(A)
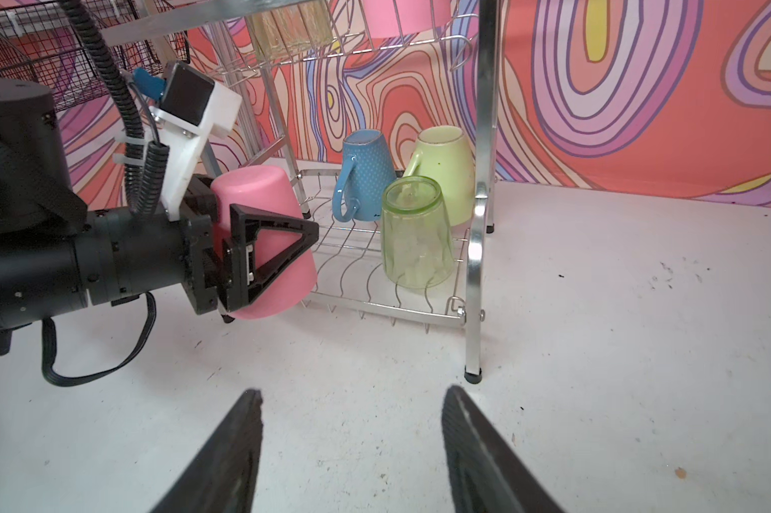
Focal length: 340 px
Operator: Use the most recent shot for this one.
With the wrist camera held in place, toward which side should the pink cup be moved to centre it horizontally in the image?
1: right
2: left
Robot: 1
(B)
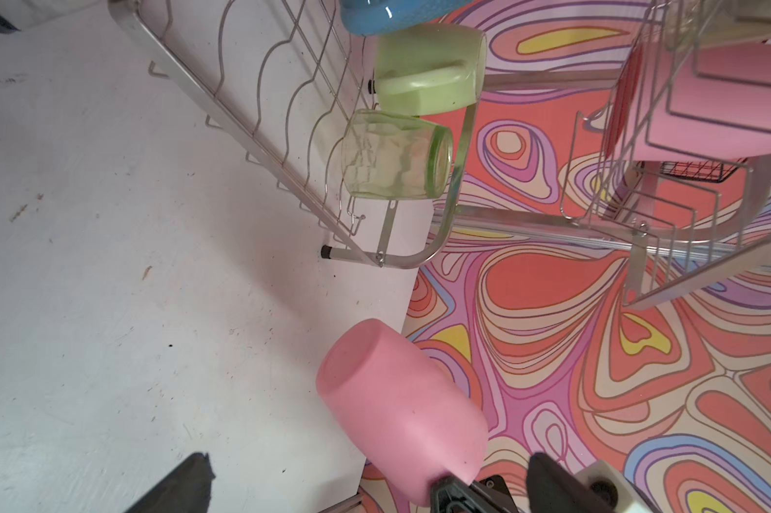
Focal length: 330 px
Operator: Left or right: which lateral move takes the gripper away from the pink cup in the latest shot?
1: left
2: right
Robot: 1
